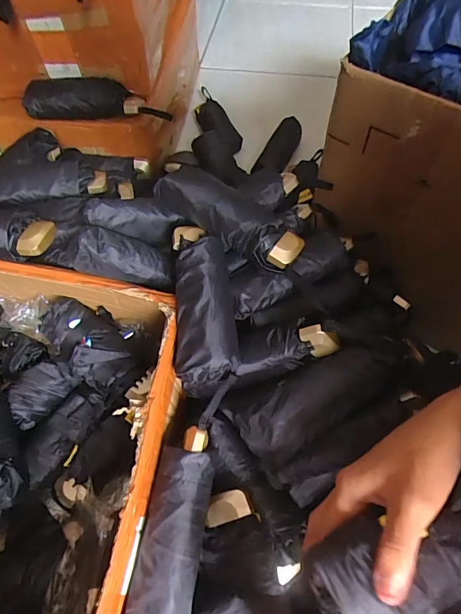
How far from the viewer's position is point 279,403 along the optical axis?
375 mm

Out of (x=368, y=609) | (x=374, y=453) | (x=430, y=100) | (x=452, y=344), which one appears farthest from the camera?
(x=452, y=344)

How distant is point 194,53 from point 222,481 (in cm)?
92.3

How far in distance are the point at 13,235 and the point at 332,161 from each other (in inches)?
14.92

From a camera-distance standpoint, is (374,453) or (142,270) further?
(142,270)

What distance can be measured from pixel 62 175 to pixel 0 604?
0.497 m

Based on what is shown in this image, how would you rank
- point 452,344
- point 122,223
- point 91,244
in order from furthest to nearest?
point 452,344
point 122,223
point 91,244

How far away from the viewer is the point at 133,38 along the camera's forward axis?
560mm

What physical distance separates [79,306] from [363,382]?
36.4cm

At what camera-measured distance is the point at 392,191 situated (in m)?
0.456

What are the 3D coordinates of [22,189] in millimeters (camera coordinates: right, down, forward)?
(-279, -157, 529)

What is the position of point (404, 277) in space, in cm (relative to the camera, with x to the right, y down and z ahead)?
(23.0, -4.0, 52.4)

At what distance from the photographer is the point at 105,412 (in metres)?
0.508

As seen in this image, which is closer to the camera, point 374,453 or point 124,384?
point 374,453

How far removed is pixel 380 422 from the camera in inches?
14.85

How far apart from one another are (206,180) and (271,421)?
0.269 metres

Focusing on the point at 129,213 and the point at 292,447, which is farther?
the point at 129,213

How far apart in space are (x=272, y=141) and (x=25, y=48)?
429 millimetres

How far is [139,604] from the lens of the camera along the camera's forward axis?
319 millimetres

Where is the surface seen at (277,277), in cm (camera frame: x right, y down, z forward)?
(5.2, -3.2, 43.2)

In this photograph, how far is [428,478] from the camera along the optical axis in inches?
9.83

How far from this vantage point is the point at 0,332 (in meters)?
0.528

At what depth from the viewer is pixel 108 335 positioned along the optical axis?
0.504 meters
